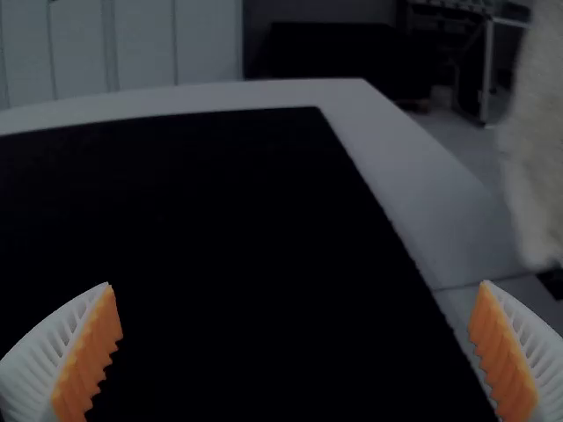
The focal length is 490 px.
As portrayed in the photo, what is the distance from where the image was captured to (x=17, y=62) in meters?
1.594

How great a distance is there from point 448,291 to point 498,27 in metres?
3.195

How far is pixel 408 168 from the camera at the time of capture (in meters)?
0.678

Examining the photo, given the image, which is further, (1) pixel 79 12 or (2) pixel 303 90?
(1) pixel 79 12

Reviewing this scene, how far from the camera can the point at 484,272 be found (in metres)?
0.465

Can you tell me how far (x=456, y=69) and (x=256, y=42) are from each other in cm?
162.8

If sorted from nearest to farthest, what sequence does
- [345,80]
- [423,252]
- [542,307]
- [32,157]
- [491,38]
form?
[542,307] < [423,252] < [32,157] < [345,80] < [491,38]

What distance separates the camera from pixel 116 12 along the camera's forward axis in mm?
1616

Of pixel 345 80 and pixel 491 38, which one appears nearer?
pixel 345 80

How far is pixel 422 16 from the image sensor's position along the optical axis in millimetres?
3598

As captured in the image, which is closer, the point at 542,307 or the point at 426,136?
the point at 542,307

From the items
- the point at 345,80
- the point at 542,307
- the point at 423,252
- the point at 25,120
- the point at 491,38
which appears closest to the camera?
the point at 542,307

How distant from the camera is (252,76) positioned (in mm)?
3865

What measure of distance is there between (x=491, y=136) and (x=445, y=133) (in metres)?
0.346

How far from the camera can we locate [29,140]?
0.754 meters

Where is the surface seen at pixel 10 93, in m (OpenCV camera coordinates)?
(-1.161, -0.531, 1.650)

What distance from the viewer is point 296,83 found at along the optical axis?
105.6 centimetres

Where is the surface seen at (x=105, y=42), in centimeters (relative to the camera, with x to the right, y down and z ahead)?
(-71.2, -69.2, 165.3)

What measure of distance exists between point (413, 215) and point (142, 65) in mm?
1533

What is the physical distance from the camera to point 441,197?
0.604 metres

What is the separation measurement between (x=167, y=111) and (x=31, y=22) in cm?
118.8

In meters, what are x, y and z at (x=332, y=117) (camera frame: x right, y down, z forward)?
(0.081, -0.184, 0.856)

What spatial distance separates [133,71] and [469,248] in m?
1.629
